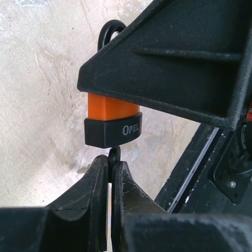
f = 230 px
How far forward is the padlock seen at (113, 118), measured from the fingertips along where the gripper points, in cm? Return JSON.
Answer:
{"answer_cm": 0.7}
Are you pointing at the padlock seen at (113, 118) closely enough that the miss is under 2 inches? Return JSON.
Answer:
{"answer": true}
